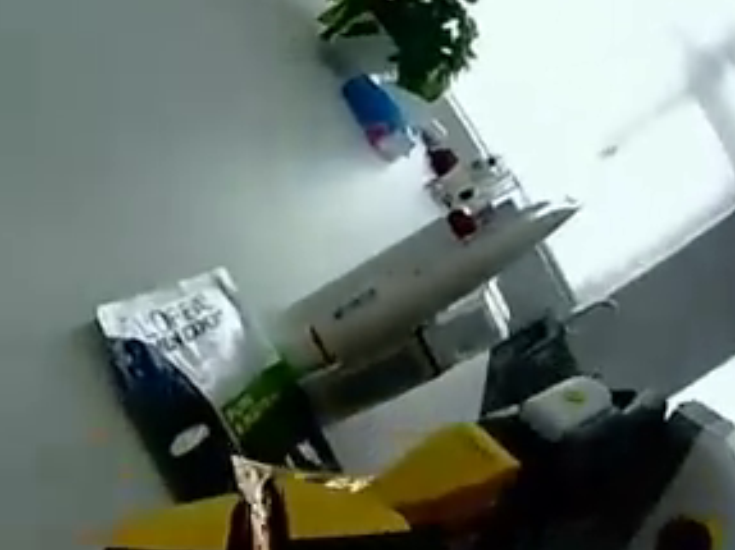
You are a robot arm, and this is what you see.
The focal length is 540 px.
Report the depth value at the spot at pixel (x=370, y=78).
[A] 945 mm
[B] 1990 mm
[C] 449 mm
A
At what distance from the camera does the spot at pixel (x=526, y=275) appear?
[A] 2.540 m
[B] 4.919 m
A
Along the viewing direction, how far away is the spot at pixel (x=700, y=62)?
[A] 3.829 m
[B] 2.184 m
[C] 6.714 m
B
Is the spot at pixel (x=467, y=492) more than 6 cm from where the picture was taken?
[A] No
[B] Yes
B
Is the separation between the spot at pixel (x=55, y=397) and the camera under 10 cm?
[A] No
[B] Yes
A
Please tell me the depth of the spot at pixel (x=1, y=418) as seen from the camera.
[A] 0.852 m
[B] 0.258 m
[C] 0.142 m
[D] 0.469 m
C
